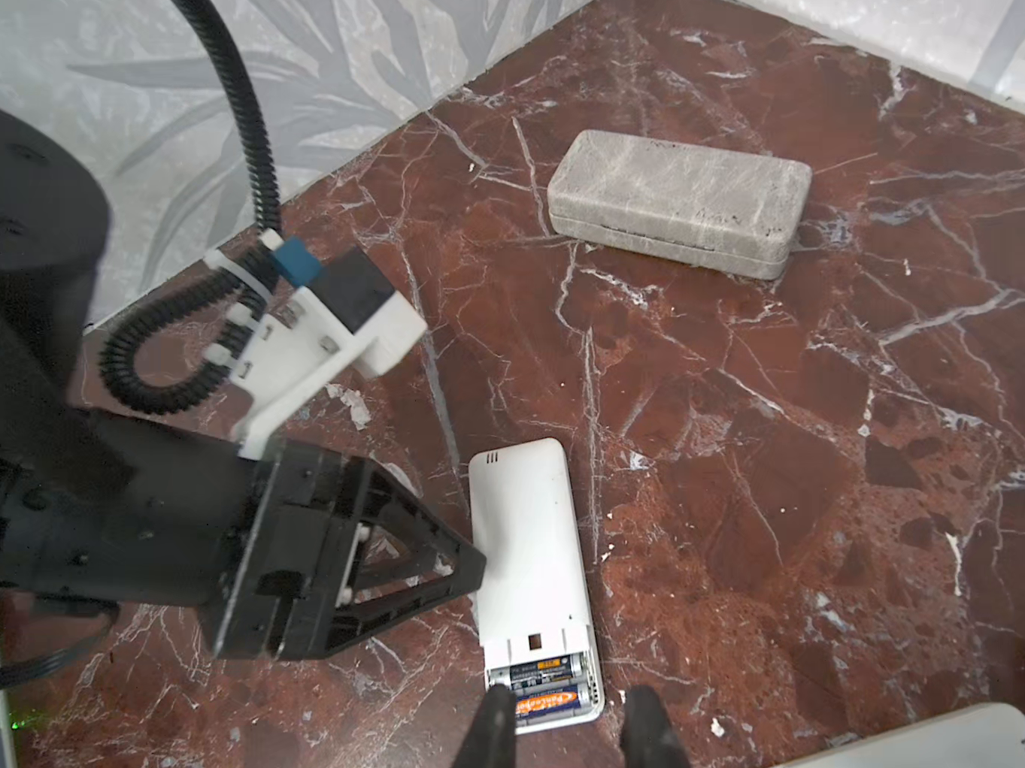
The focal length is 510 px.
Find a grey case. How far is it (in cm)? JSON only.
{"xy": [699, 205], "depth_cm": 31.4}
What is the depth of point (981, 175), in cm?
33.4
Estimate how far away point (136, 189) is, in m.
0.440
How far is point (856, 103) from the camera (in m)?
0.381
